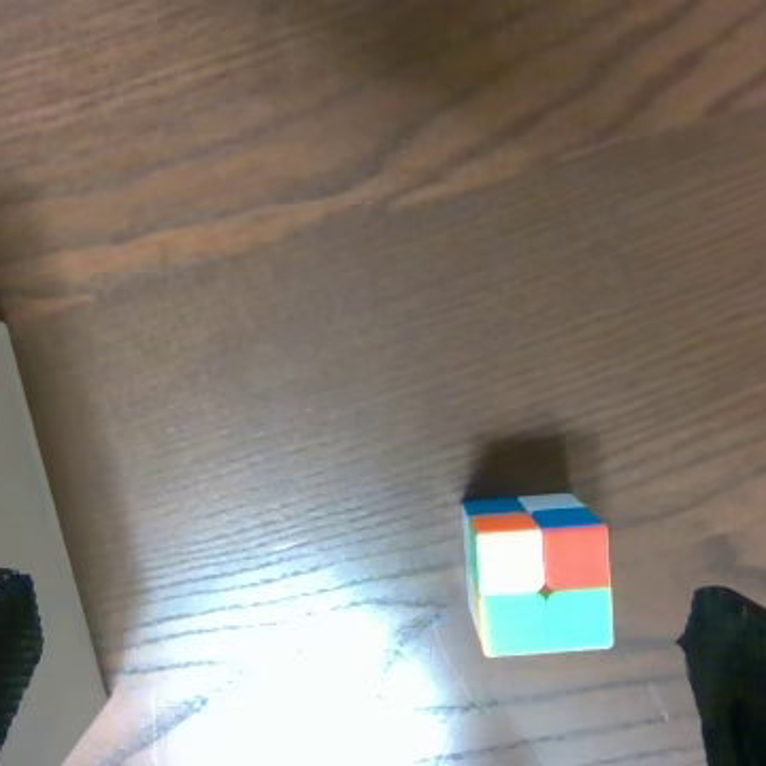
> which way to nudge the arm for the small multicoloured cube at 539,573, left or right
Right
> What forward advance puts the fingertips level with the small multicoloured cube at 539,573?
Roughly 137 millimeters
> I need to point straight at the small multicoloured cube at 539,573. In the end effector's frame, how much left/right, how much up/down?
Right 69 millimeters, down 105 millimeters
